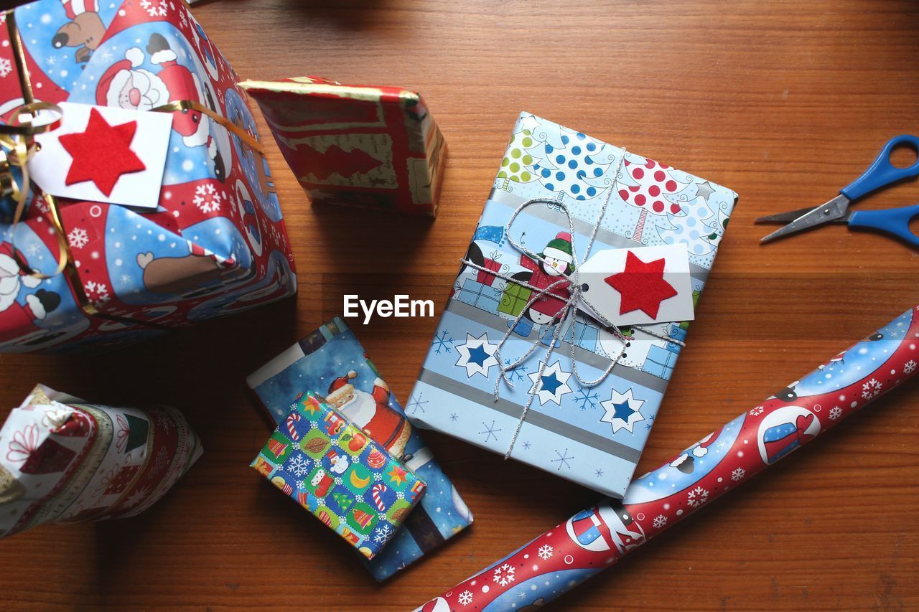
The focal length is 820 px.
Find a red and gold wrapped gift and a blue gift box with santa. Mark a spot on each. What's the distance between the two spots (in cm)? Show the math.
Red and gold wrapped gift: at (356, 143), depth ≈ 51.5 cm
Blue gift box with santa: at (571, 306), depth ≈ 56.0 cm
Gap across the image ≈ 17.6 cm
Depth gap = 56.0 - 51.5 = 4.5 cm
Total distance = sqrt(gap across the image^2 + depth gap^2) = sqrt(17.6^2 + 4.5^2) = 18.2 cm
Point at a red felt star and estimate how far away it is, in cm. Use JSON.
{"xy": [101, 153], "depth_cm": 45.6}
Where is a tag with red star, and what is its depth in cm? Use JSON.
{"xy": [104, 156], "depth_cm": 45.5}
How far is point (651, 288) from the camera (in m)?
0.557
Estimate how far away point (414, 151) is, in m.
0.516
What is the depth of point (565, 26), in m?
0.614
